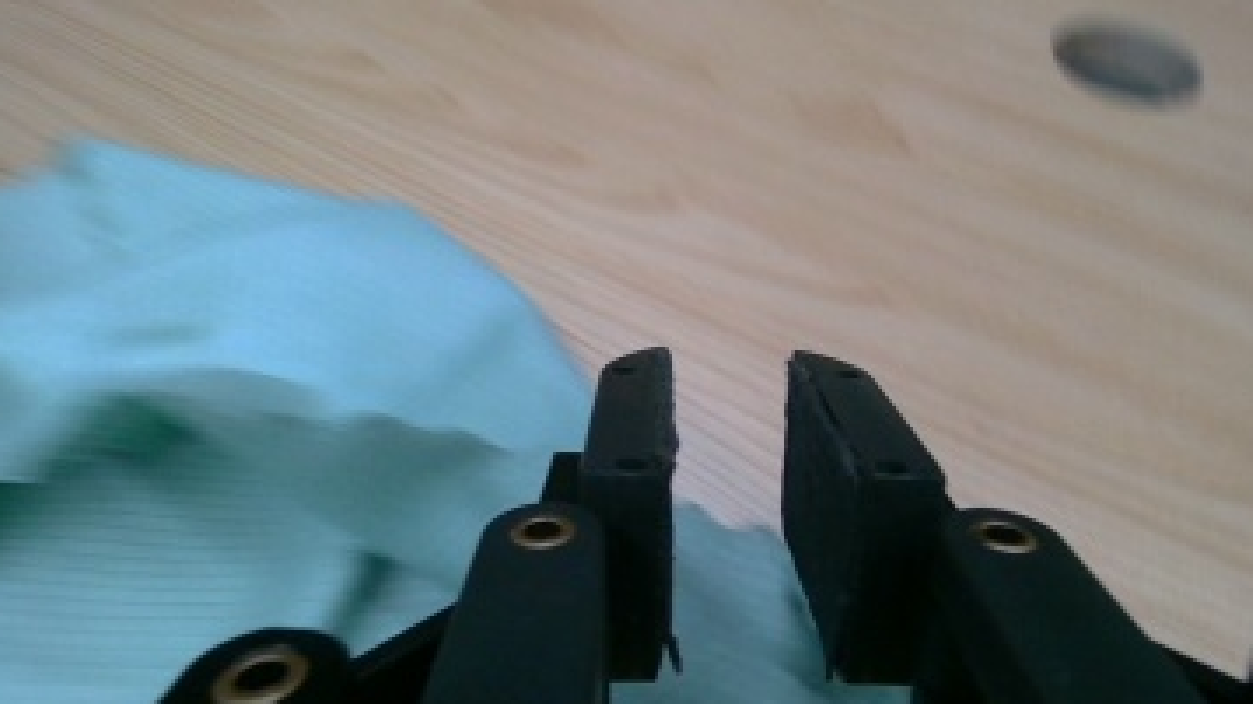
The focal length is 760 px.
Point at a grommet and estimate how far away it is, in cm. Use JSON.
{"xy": [1128, 61], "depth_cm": 26.2}
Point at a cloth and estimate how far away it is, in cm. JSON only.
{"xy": [190, 460], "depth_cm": 16.0}
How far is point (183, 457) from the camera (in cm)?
16.1
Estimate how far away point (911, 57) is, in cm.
25.7
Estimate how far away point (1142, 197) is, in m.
0.22
